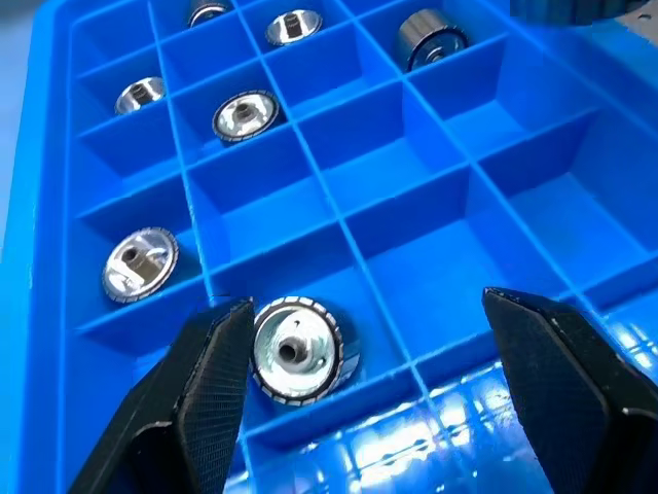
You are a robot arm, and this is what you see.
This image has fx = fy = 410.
What's the camera depth reading for the surface at 354,446 in inches?
Answer:
~5 inches.
From where this photo was taken, how far away is the surface at 102,100 in inches?
Answer:
~9 inches.
distance from the surface at 354,446 to the surface at 148,93 in inches?
Answer:
~8 inches.
